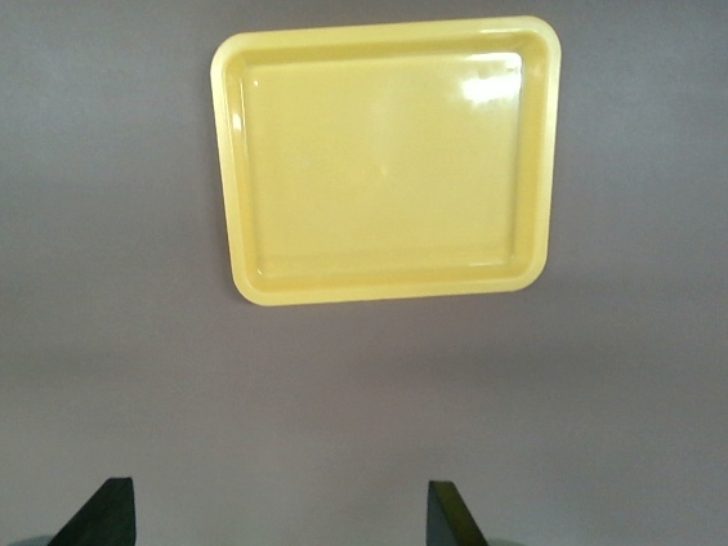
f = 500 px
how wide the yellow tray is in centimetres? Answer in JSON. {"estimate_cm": 33.3}
